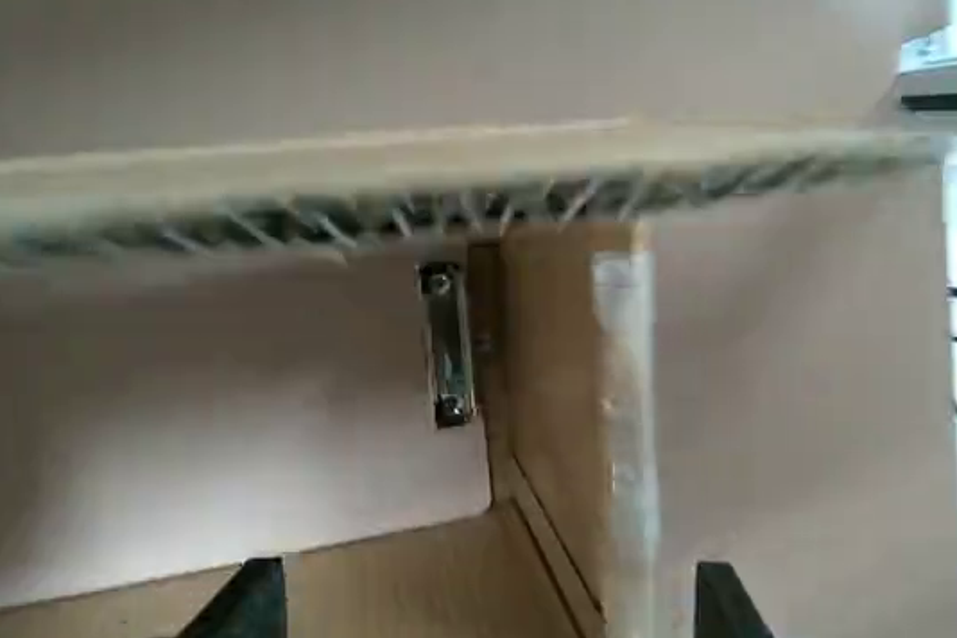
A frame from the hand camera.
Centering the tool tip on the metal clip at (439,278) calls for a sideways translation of 4.9 cm left.
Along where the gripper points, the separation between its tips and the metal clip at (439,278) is 25.1 cm.
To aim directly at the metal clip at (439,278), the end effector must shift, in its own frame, up.
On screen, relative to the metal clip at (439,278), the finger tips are lower.
